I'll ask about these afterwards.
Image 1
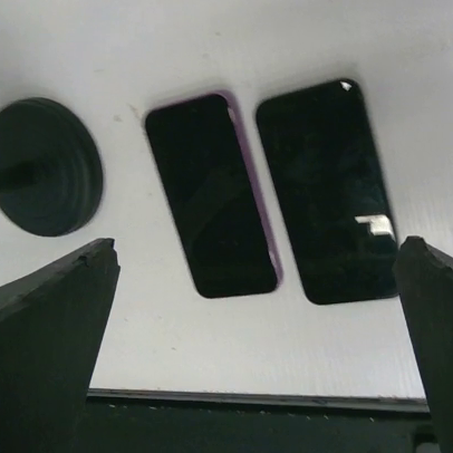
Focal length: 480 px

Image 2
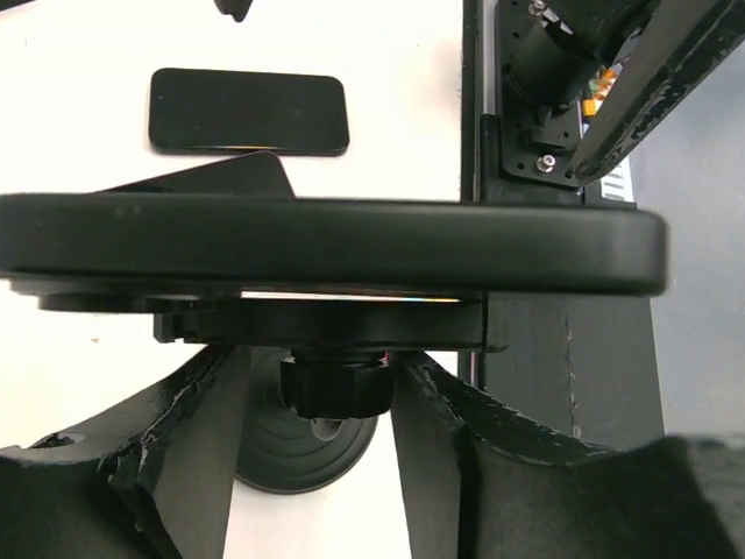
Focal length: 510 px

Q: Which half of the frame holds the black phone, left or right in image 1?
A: right
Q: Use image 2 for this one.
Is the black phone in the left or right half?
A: left
